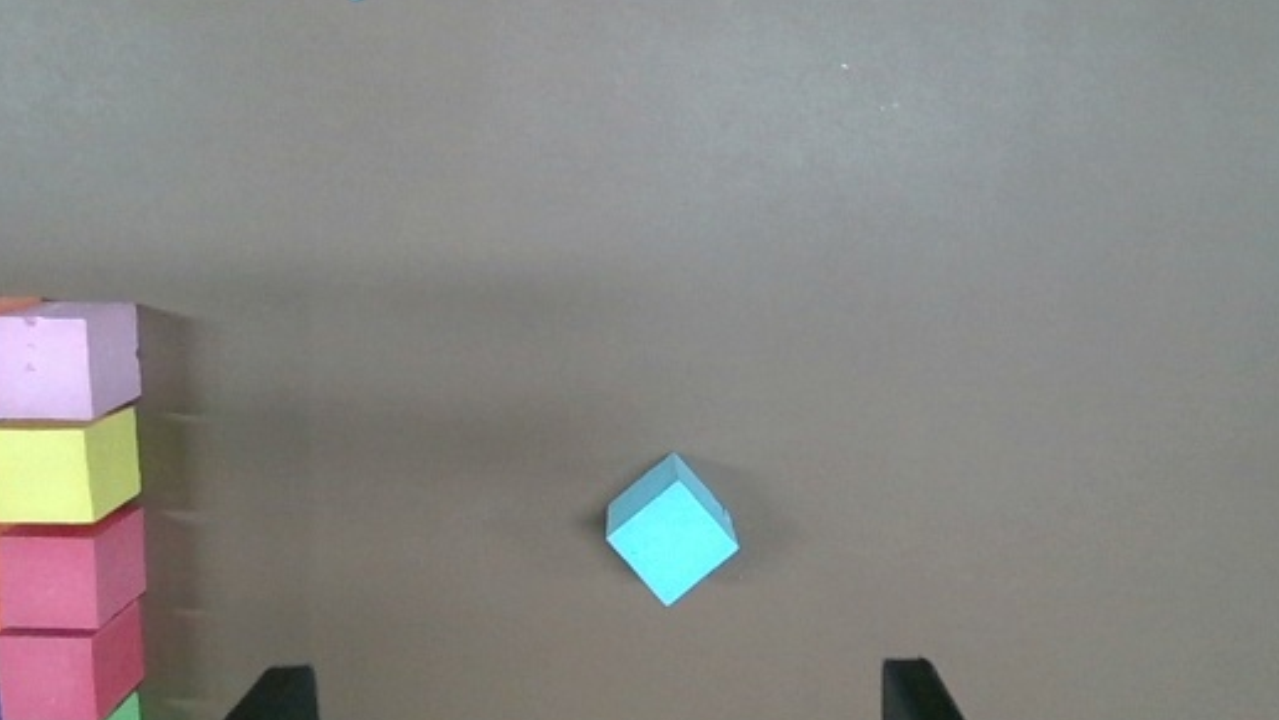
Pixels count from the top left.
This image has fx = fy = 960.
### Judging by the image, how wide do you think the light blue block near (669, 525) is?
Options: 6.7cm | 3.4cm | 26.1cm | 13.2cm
6.7cm

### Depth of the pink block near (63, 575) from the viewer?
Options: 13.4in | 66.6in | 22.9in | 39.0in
22.9in

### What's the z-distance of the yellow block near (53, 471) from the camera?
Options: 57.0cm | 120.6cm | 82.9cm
57.0cm

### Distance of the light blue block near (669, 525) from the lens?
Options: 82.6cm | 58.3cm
58.3cm

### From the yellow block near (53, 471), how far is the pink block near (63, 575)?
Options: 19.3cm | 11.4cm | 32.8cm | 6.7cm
6.7cm

